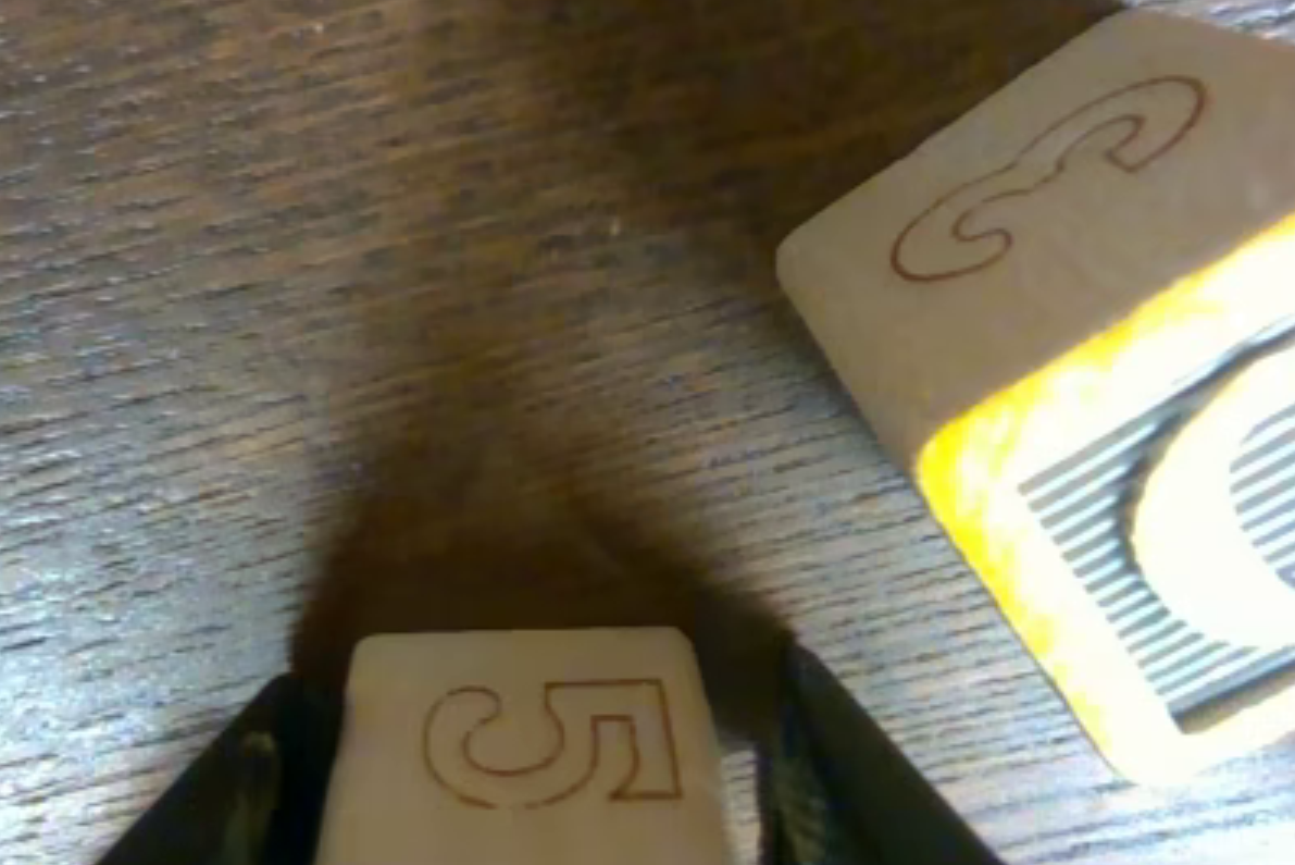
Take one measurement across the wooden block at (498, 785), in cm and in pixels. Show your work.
Actual size: about 2.8 cm
Edges: (331, 785), (719, 785)
Apparent size = 719 - 331 = 388 px
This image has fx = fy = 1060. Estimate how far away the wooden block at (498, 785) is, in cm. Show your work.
Distance = focal length * actual size / apparent size = 1060 * 2.8 / 388 = 7.6 cm
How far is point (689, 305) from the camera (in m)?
0.082
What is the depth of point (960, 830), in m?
0.068
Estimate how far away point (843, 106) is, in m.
0.076
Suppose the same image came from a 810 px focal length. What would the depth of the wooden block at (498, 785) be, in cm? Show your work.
Distance = focal length * actual size / apparent size = 810 * 2.8 / 388 = 5.8 cm
